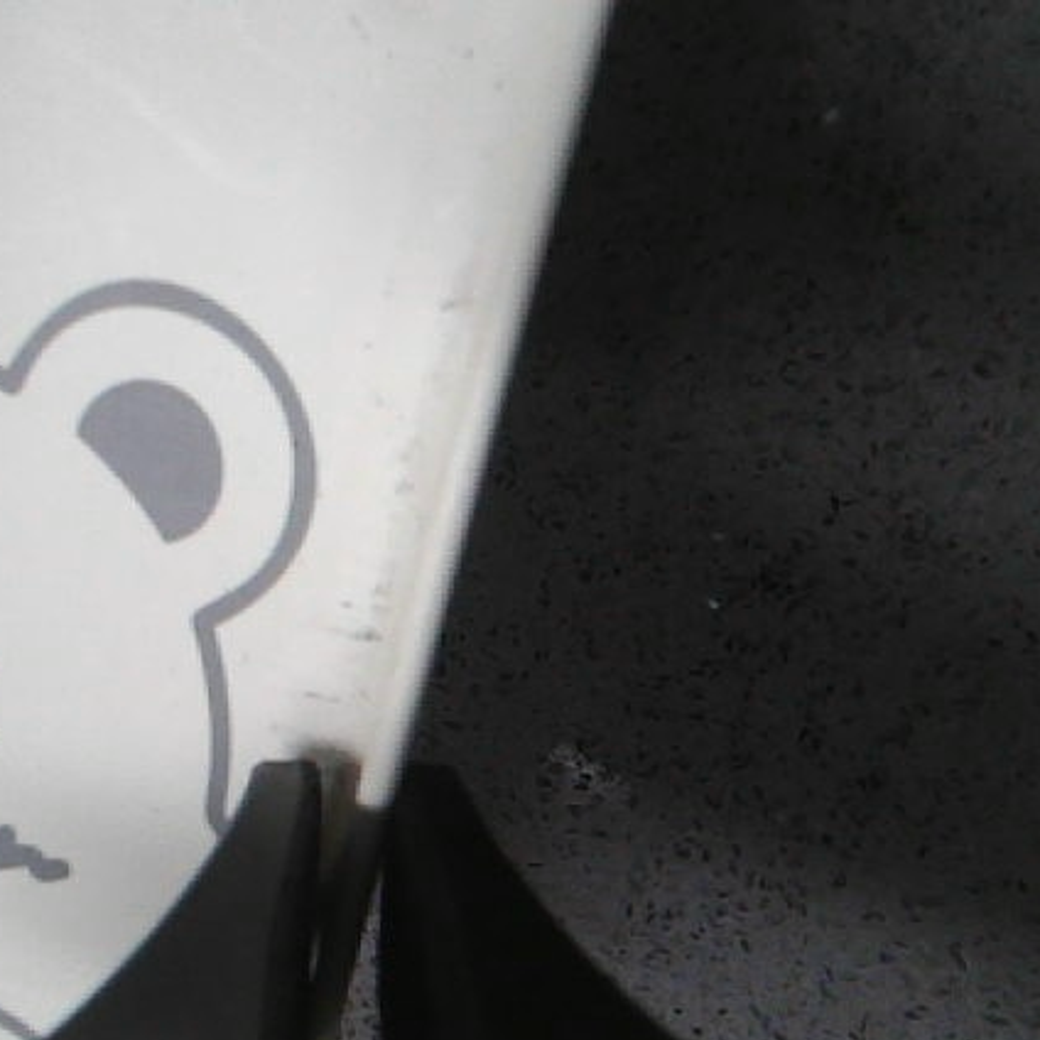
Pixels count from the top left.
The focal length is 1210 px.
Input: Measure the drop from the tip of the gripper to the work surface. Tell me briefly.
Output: The fingertips are 10.0 centimeters off the work surface.
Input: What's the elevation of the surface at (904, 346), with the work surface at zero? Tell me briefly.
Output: Relative to the work surface, the height of the surface at (904, 346) is 0.0 centimeters.
